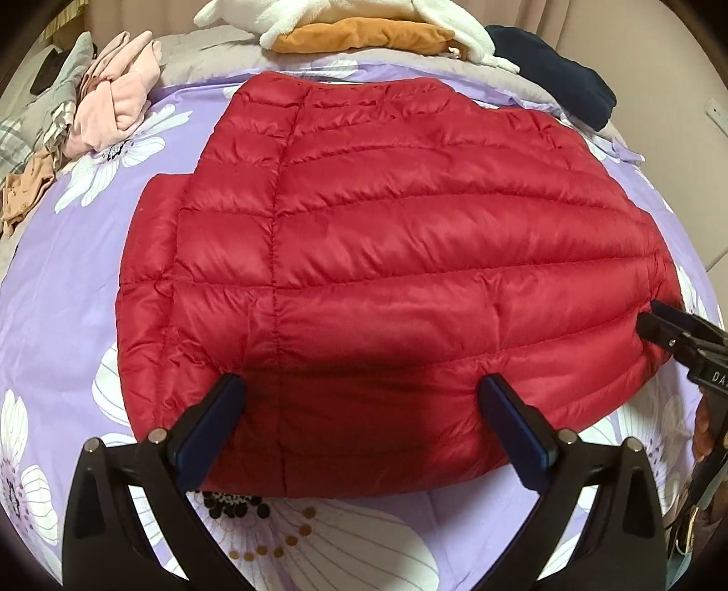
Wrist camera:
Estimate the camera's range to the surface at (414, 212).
11.2cm
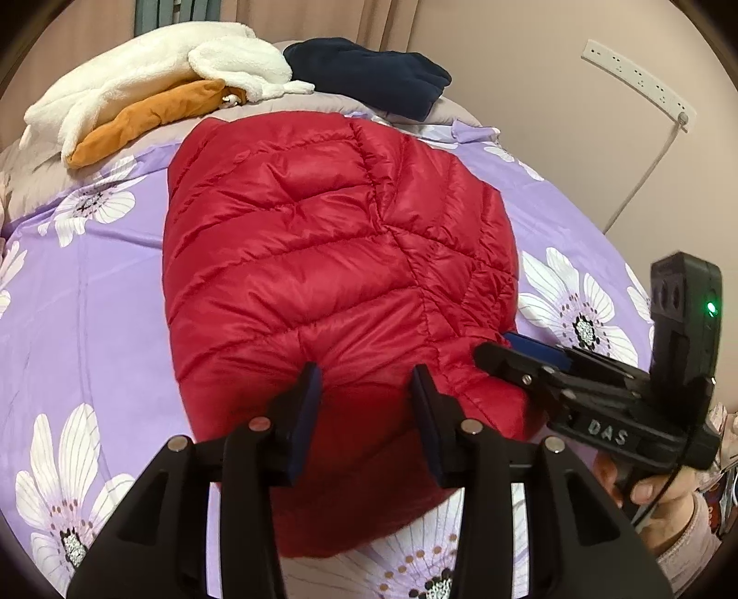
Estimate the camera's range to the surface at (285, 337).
12.0cm
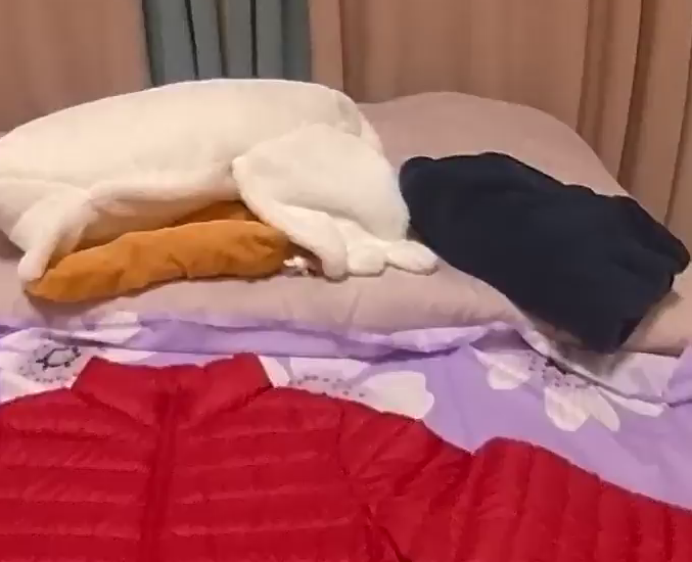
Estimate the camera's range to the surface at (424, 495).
46.3cm
